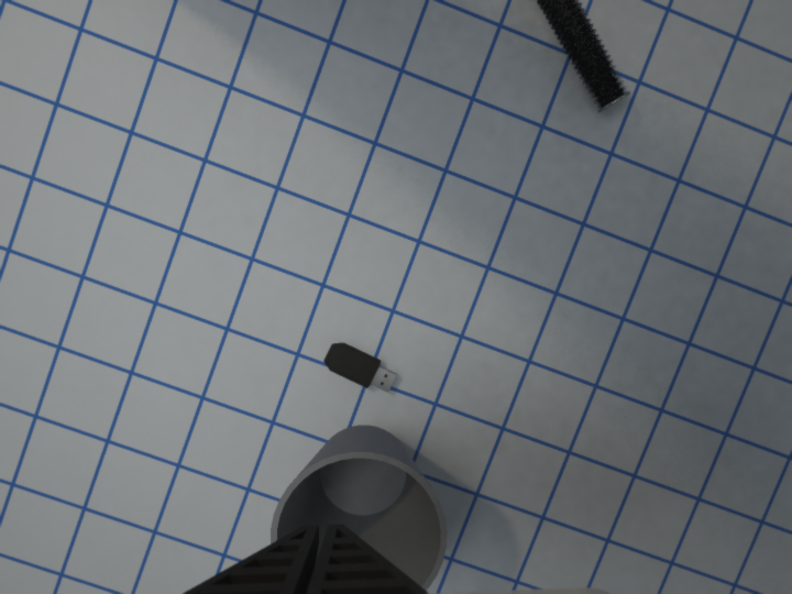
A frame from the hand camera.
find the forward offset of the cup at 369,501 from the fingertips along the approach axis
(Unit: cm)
19.1 cm

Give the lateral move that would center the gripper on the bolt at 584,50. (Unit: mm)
right by 126 mm

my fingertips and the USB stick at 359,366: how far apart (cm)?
18.8 cm

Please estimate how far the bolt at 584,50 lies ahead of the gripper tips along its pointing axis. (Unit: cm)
18.1 cm

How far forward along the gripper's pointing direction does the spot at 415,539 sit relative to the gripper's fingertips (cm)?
14.5 cm

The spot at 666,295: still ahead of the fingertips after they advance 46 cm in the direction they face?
nope

